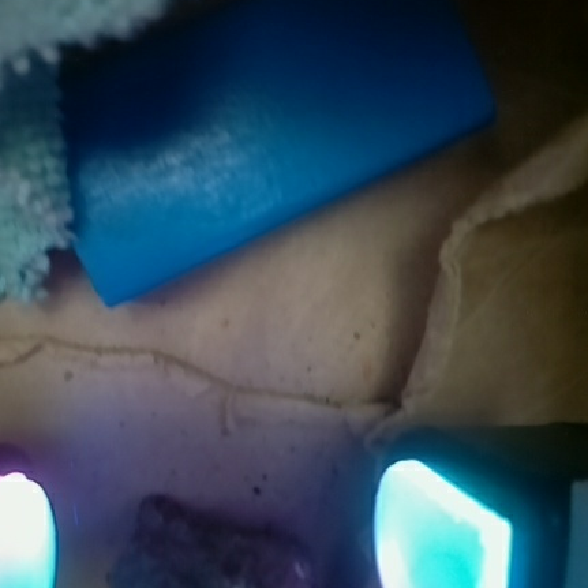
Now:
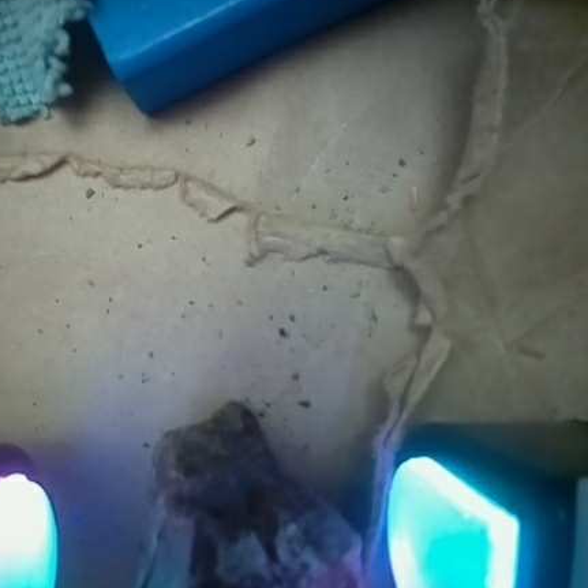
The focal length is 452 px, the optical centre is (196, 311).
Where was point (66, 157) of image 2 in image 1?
[41, 344]
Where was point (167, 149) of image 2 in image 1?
[143, 330]
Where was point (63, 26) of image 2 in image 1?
[44, 252]
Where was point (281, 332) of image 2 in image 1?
[255, 490]
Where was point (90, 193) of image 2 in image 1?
[68, 376]
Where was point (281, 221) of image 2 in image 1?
[254, 397]
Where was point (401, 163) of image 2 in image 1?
[356, 335]
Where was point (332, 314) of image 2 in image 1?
[299, 472]
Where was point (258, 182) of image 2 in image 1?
[231, 359]
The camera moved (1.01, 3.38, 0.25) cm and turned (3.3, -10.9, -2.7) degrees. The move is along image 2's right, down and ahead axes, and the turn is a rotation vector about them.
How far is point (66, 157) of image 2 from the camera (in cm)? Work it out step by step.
Same point in image 1: (41, 344)
Lens distortion: small
With the camera's turn undone = (41, 344) rotated by (-3.3, 10.9, 2.7) degrees = (130, 363)
Parallax in y = 363 − 157 = 206 px
Pixels from centre = 363 − 311 = 52 px
Depth = (focal length × move down − pixels from centre × move ahead) ÷ parallax = (452 × 3.38 − 52 × 0.25) ÷ 206 = (1527.76 − 13) ÷ 206 = 1514.76 ÷ 206 = 7.4 cm
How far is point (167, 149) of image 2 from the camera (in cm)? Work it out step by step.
Same point in image 1: (143, 330)
Lens distortion: small
With the camera's turn undone = (143, 330) rotated by (-3.3, 10.9, 2.7) degrees = (228, 356)
Parallax in y = 356 − 149 = 207 px
Pixels from centre = 356 − 311 = 45 px
Depth = (focal length × move down − pixels from centre × move ahead) ÷ parallax = (452 × 3.38 − 45 × 0.25) ÷ 207 = (1527.76 − 11.25) ÷ 207 = 1516.51 ÷ 207 = 7.3 cm
